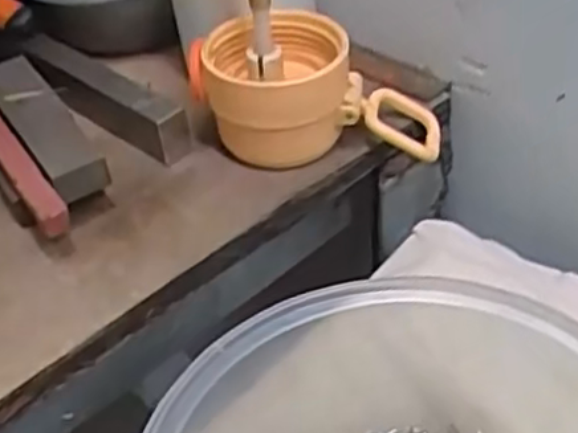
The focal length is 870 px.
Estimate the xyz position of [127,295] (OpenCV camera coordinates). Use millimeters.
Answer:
(-64, 31, 341)

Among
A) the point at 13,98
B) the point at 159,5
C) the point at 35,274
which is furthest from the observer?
the point at 159,5

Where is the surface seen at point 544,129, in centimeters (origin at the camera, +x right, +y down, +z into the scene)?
(11.8, -4.0, 40.0)

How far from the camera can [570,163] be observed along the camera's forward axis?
40.7 cm

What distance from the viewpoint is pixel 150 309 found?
0.341m

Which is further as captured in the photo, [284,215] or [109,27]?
[109,27]

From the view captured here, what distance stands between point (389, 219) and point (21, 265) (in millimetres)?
177

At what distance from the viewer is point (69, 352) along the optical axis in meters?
0.323

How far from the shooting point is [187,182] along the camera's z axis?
0.390 metres

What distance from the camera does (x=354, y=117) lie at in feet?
1.269

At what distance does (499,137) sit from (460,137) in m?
0.023

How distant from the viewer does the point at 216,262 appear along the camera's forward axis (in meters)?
0.364

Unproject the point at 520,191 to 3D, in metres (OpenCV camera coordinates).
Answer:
(0.114, -0.012, 0.428)

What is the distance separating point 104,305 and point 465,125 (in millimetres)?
202

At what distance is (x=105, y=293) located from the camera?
351 mm

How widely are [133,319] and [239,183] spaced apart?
84mm

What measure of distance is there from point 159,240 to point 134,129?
0.211 ft

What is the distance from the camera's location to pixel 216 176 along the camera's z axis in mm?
392

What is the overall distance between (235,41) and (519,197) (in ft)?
0.524

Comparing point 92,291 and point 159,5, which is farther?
point 159,5

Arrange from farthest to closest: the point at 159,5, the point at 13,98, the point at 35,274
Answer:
the point at 159,5 > the point at 13,98 > the point at 35,274

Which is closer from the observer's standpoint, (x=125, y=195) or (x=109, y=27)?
(x=125, y=195)

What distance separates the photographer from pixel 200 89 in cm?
39.1
